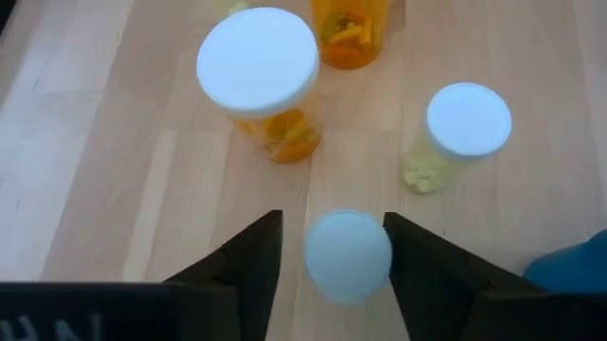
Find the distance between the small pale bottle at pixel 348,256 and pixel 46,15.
0.286 m
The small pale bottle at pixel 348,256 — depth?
0.087 m
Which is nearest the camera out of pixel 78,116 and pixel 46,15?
pixel 78,116
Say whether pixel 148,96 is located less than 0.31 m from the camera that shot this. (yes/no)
yes
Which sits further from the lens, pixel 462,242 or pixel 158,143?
pixel 158,143
